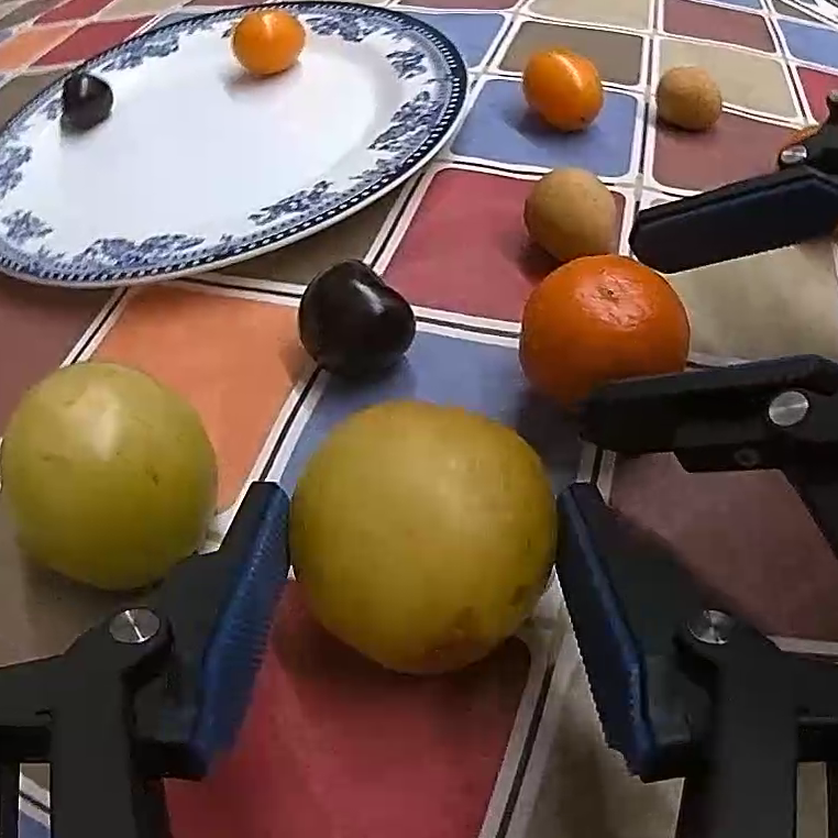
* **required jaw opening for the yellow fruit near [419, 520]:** 2 inches.
